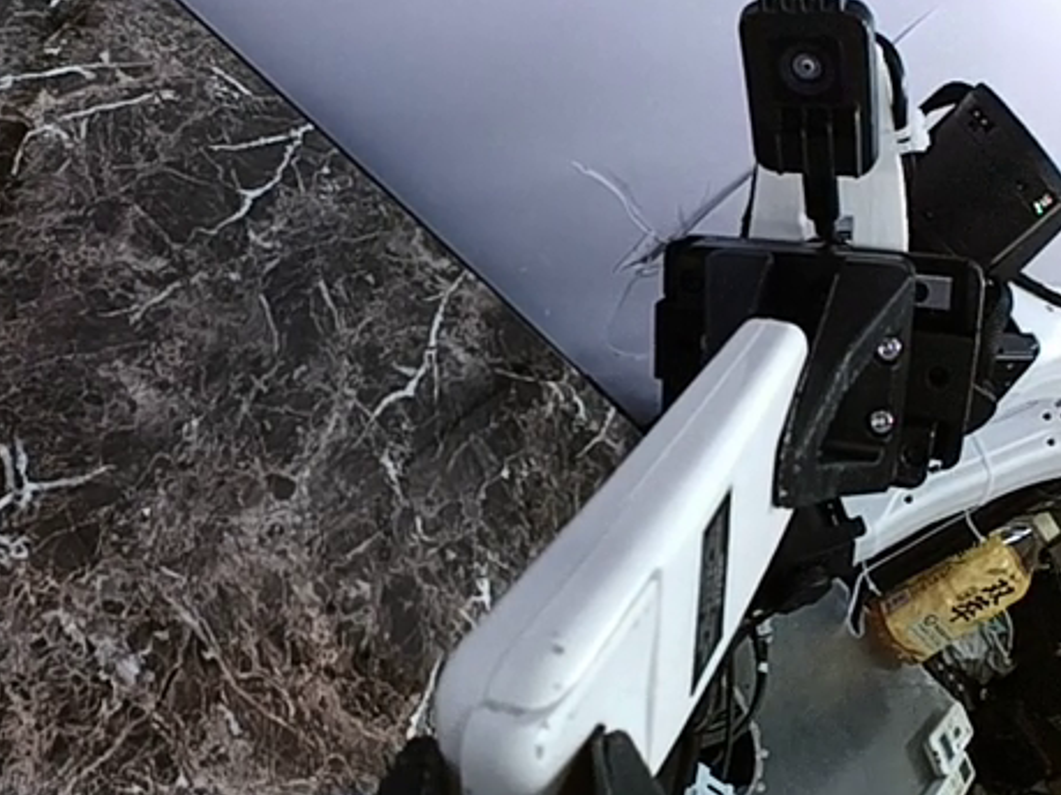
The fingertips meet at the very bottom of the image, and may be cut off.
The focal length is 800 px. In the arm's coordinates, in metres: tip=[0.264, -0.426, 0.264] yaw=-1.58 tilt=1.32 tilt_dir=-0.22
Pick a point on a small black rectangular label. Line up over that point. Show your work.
Small black rectangular label: pixel (717, 535)
Going straight down, the gripper lands at: (519, 768)
Gap right in the image ≈ 0.031 m
Gap up in the image ≈ 0.040 m
Image right, in the arm's axes = (cos(yaw), sin(yaw)) = (cos(-1.58), sin(-1.58)) = (-0.009, -1.000)
Image up, in the arm's axes = (-sin(yaw), cos(yaw)) = (1.000, -0.009)
Move = gap right × image right + gap up × image up = 0.031 × (-0.009, -1.000) + 0.040 × (1.000, -0.009) = (0.040, -0.031) m
New position = tip + move = (0.264, -0.426) + (0.040, -0.031) = (0.304, -0.457) m
Distance to move = √(0.040² + (-0.031)²) = 0.051 m
Lined up to begin with (within 0.02 m)? 0.051 ≥ 0.02, so no
